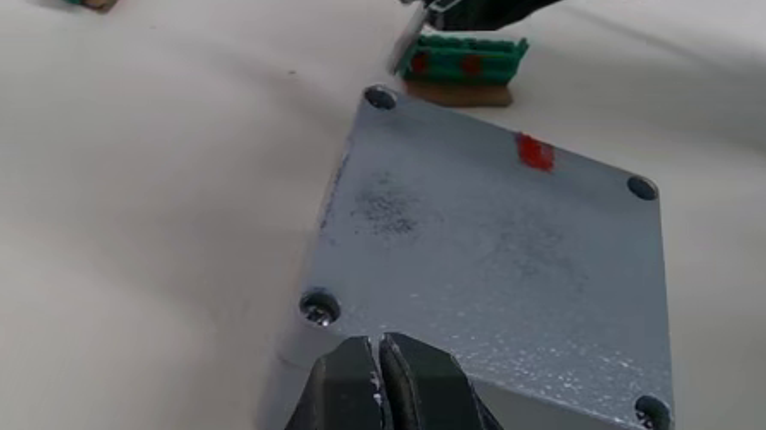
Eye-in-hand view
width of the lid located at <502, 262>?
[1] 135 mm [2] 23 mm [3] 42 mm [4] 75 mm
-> [4]
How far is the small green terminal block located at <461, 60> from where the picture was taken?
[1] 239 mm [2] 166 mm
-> [1]
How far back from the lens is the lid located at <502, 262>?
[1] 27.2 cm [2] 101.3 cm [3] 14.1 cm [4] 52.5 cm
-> [3]
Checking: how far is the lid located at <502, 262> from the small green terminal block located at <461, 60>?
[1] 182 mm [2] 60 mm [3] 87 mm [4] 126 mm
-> [4]
